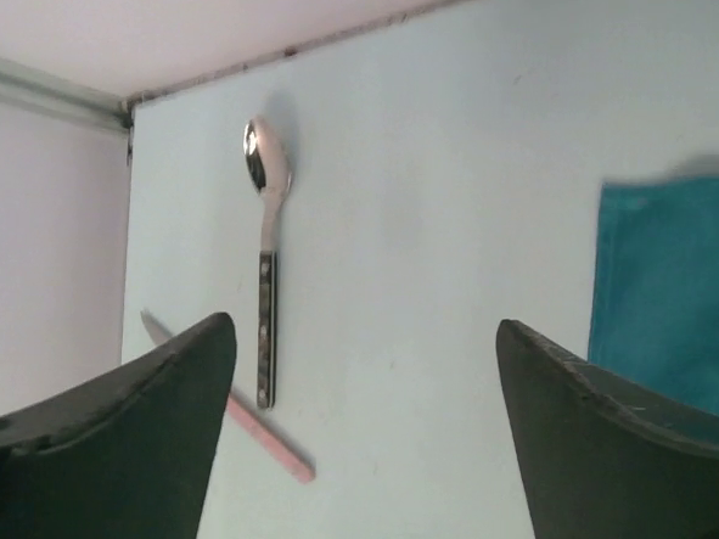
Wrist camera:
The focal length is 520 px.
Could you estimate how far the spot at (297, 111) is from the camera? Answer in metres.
Depth: 0.384 m.
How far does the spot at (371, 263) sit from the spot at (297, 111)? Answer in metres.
My estimate is 0.132 m.
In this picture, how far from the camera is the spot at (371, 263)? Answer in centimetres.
The depth is 33.9 cm.
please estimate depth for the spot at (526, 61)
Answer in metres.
That's 0.284 m.
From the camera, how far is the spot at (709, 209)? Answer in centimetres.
Roughly 23.0 cm from the viewpoint.
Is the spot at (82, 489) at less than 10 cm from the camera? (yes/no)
Yes.
